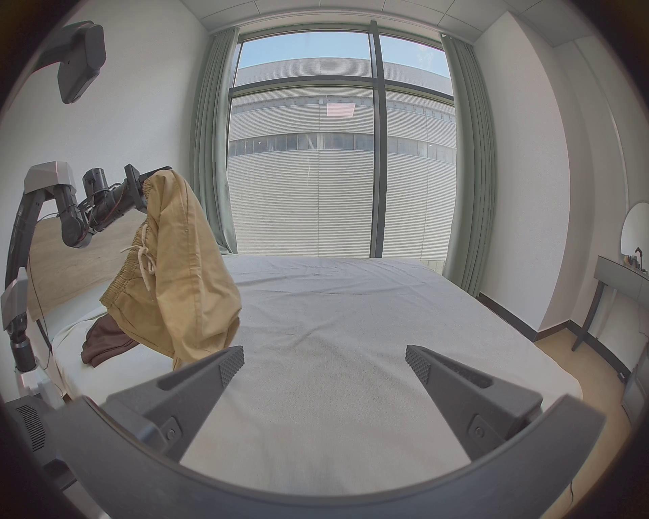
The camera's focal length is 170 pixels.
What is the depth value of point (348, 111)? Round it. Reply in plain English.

The distance between the lens and point (348, 111) is 1.3 meters.

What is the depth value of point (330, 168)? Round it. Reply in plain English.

The distance between the lens and point (330, 168) is 1.5 meters.

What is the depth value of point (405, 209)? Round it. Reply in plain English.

The distance between the lens and point (405, 209) is 1.4 meters.

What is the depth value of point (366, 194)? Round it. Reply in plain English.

The distance between the lens and point (366, 194) is 1.5 meters.

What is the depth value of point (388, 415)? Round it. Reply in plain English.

The distance between the lens and point (388, 415) is 0.3 meters.

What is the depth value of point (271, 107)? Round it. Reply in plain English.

The distance between the lens and point (271, 107) is 1.3 meters.

